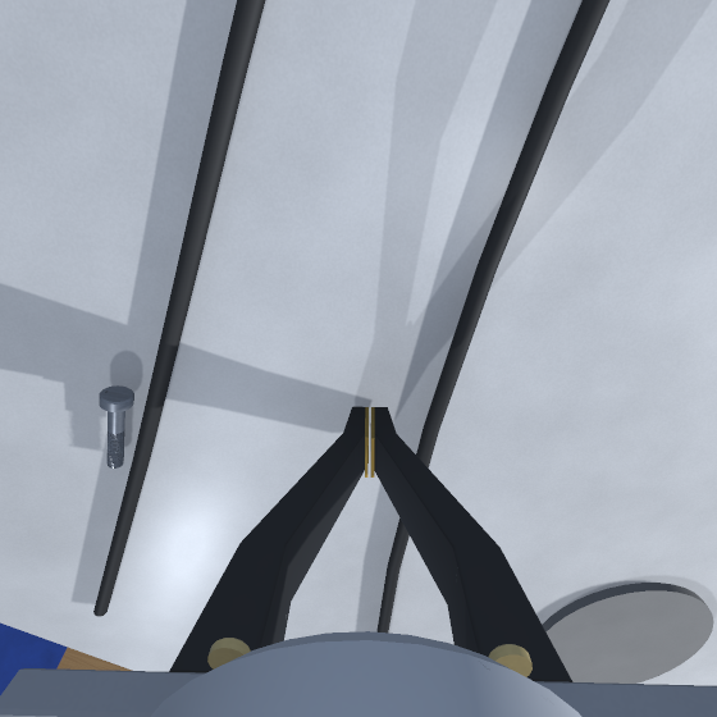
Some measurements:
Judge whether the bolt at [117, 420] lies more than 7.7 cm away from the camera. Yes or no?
yes
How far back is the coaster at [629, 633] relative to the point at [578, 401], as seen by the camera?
about 6.5 cm
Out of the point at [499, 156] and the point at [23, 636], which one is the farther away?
the point at [23, 636]
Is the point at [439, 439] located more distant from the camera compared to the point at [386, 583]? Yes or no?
no
